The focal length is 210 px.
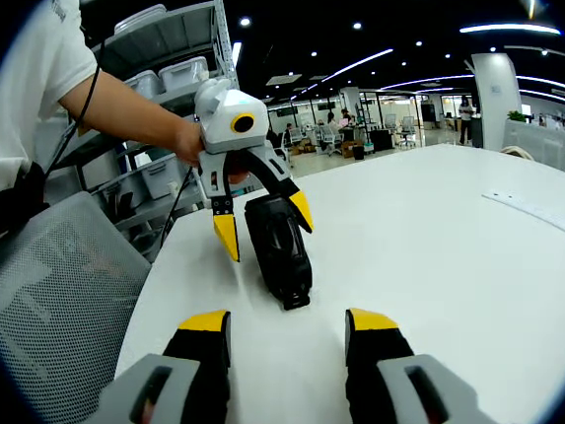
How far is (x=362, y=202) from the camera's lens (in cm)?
34.9

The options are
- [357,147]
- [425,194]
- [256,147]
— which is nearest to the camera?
[256,147]

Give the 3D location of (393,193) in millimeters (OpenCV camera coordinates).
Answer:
(210, -35, 353)

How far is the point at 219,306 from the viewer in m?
0.193

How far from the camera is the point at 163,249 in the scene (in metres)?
0.360

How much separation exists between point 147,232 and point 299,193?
5.622ft

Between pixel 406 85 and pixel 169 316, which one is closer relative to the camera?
pixel 169 316

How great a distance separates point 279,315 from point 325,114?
604.6cm

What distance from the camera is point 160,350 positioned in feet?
0.459

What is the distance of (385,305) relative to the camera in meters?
0.146

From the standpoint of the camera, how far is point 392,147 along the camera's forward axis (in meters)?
4.193

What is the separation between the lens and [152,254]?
108.8 cm

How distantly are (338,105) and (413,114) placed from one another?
230.3cm

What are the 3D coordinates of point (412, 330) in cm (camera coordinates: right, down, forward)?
(9.5, 8.8, 11.3)

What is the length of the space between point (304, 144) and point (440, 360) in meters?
5.789

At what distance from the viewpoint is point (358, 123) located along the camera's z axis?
4.890m

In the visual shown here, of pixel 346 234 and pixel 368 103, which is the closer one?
pixel 346 234

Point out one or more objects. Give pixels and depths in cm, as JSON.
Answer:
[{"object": "arm stand shelves", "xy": [168, 68], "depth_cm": 86.9}]
